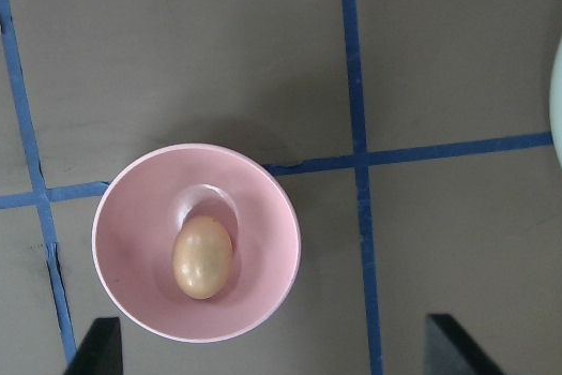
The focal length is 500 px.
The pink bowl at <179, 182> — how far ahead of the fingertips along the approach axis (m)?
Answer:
The fingertips would come level with the pink bowl at <179, 182> after a forward move of 0.194 m.
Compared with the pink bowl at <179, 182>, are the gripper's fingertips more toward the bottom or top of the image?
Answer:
The gripper's fingertips are nearer the bottom of the image than the pink bowl at <179, 182>.
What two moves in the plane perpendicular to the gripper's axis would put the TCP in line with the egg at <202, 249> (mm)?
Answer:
To line the gripper up with the egg at <202, 249> in its own frame, it should move 32 mm to the left and 30 mm down.
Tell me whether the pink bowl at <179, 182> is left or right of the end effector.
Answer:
To grasp the pink bowl at <179, 182>, the jaws have to slide left.
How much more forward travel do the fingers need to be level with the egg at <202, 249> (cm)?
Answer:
To be level with the egg at <202, 249>, the gripper must still advance 17.8 cm.
